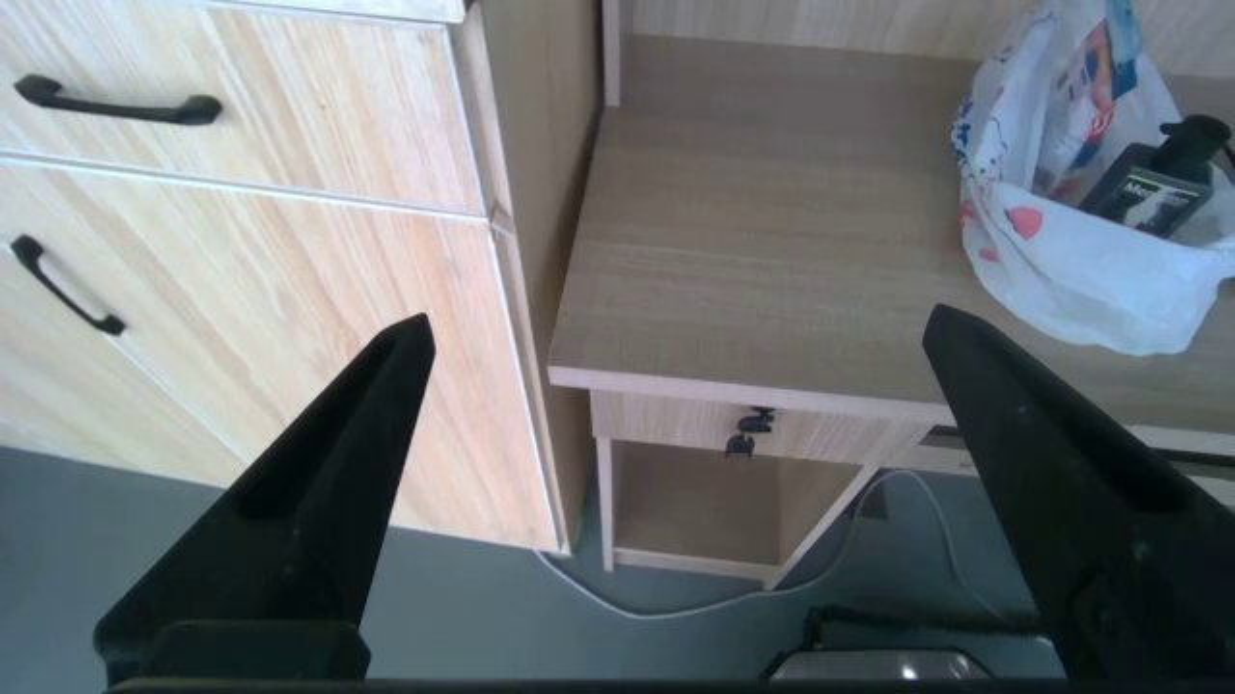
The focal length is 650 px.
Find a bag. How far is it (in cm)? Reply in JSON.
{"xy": [1112, 288], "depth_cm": 44.6}
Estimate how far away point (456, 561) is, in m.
1.07
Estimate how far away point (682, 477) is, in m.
1.03
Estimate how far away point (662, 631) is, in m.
1.01
